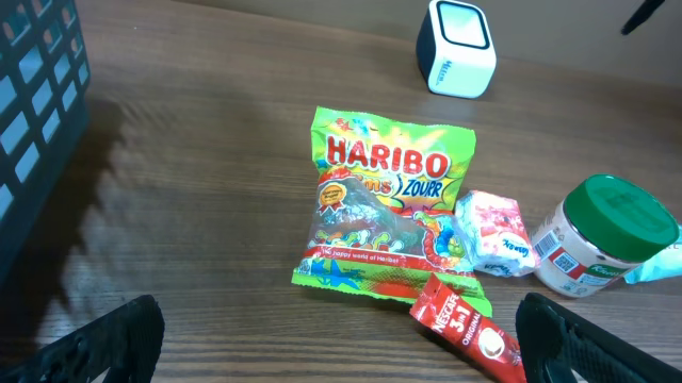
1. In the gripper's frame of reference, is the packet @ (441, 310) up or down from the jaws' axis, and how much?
9.8 cm down
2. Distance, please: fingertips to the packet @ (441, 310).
approx. 15.4 cm
